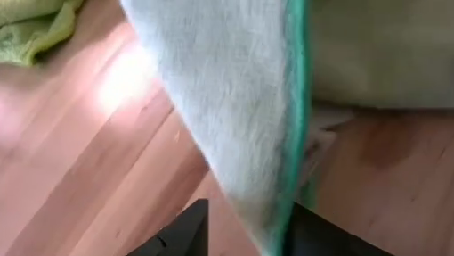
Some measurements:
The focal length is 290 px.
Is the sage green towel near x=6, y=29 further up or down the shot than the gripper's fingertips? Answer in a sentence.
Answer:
In the shot, the sage green towel near x=6, y=29 appears further up.
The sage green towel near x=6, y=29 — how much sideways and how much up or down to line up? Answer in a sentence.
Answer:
I'd say 19.8 cm to the left and 7.9 cm up.
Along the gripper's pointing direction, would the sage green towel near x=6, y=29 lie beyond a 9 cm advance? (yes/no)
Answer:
yes
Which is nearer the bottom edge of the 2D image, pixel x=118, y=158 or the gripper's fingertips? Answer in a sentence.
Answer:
The gripper's fingertips are nearer the bottom of the 2D image than pixel x=118, y=158.
